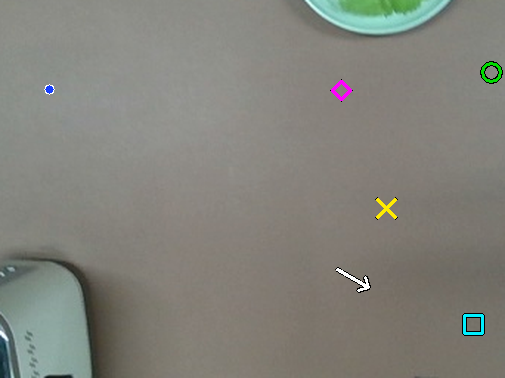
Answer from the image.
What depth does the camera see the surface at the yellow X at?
63.5 cm
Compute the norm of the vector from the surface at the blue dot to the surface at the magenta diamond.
33.3 cm
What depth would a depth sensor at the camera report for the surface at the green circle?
61.0 cm
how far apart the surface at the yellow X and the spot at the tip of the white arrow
9.2 cm
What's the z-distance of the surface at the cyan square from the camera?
63.7 cm
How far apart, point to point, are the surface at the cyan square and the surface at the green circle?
28.1 cm
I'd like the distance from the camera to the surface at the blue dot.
66.6 cm
